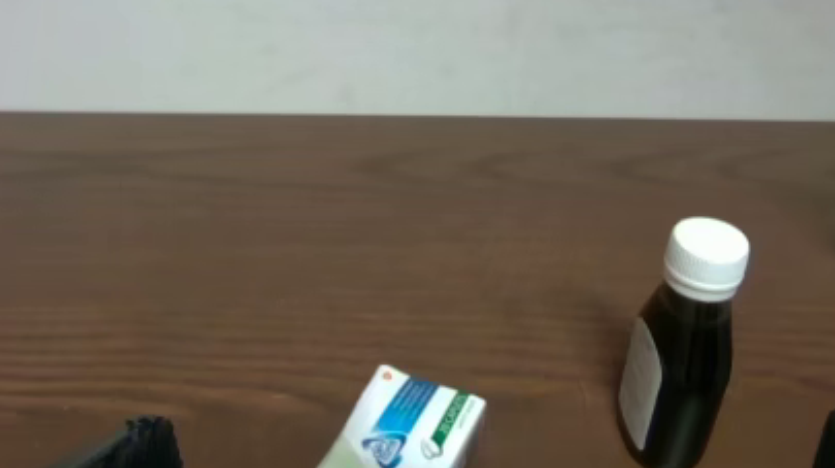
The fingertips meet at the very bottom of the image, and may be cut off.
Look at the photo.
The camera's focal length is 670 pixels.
In the photo, the dark bottle is found to the right of the gripper.
Looking down the gripper's axis, the fingertips are behind the dark bottle by 5.6 inches.
